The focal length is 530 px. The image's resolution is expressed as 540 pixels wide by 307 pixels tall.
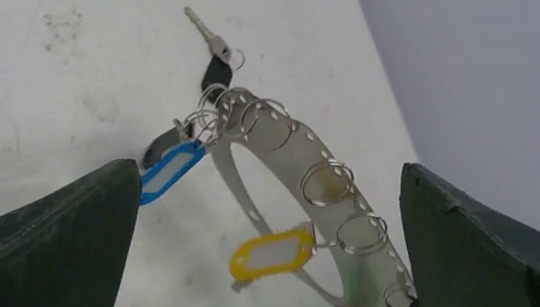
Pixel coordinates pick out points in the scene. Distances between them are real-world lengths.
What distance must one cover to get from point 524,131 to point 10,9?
0.655 meters

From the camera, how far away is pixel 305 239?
0.243 meters

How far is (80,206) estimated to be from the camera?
0.358ft

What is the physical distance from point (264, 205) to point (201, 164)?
0.216 feet

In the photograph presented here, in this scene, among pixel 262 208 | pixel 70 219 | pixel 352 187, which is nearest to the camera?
pixel 70 219

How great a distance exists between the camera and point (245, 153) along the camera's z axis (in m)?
0.398

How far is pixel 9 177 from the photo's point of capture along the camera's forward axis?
0.815ft

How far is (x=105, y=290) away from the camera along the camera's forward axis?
0.127 metres

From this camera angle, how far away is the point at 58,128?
10.95 inches

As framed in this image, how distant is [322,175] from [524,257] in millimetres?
148

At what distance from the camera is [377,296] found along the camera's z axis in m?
0.253

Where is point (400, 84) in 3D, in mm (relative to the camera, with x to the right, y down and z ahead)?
(200, -106, 791)

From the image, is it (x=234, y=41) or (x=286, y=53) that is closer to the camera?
(x=234, y=41)

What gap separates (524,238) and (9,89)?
0.814 ft

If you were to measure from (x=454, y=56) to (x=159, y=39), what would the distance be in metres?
0.517

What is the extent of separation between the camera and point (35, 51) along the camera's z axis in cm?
28.0

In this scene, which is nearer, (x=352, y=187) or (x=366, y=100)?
(x=352, y=187)

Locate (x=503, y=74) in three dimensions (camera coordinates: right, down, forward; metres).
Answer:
(0.325, -0.109, 0.711)

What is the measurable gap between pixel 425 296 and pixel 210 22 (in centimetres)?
33.7

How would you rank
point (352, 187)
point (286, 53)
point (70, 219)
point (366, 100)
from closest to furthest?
point (70, 219) < point (352, 187) < point (286, 53) < point (366, 100)

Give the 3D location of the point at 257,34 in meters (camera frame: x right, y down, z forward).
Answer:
(-0.011, -0.108, 0.471)

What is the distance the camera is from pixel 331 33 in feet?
1.982

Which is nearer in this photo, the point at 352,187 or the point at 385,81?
the point at 352,187
